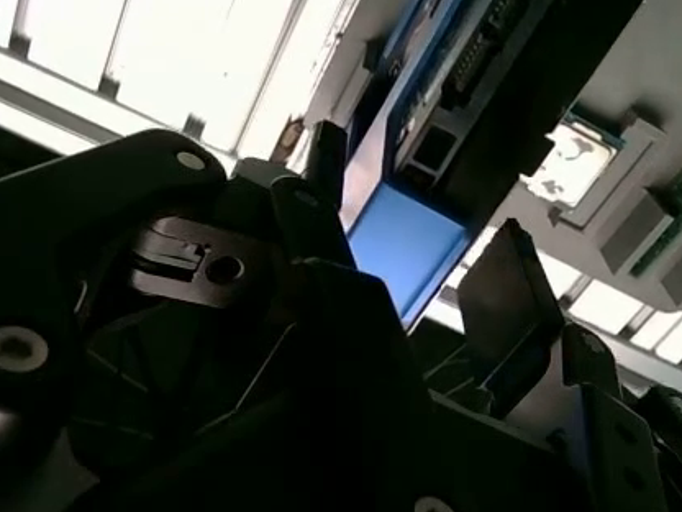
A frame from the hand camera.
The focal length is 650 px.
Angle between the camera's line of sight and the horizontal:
59°
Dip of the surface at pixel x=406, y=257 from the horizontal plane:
1°
